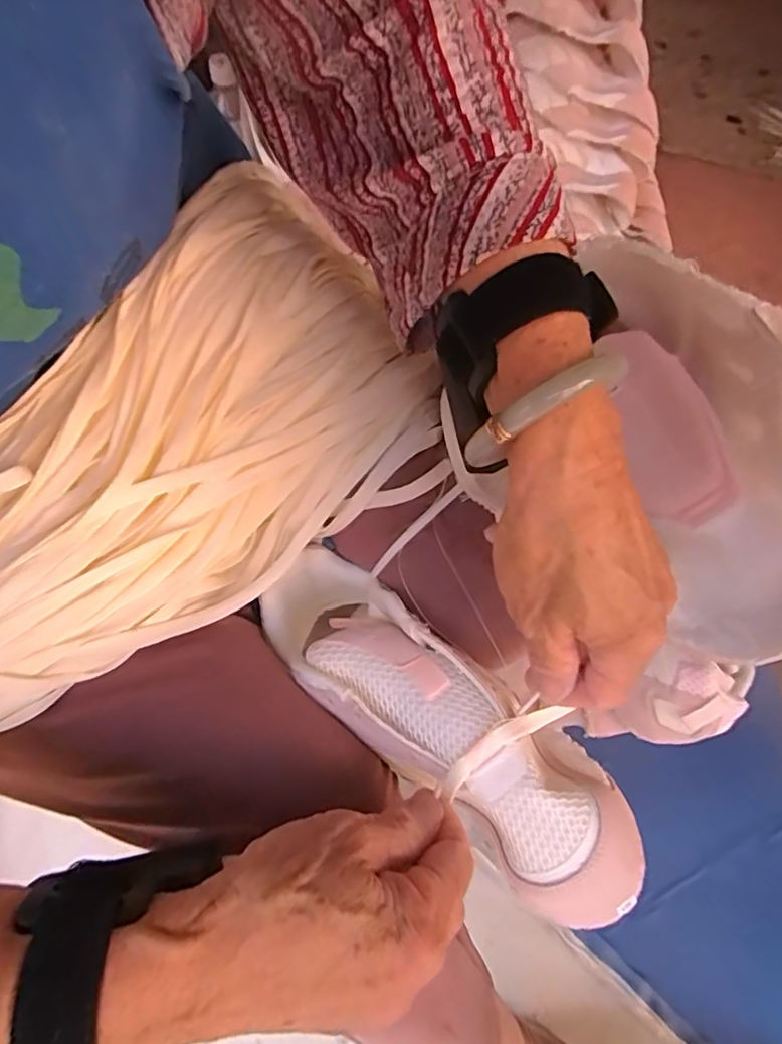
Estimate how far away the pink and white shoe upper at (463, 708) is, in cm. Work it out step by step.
Endpoints: (293, 562), (638, 898)
Physical size: about 24.1 cm
Size in the image = sqrt((638 - 293)^2 + (898 - 562)^2) = 482 px
Focal length: about 580 px
Depth = focal length * physical size / size in the image = 580 * 24.1 / 482 = 29.0 cm
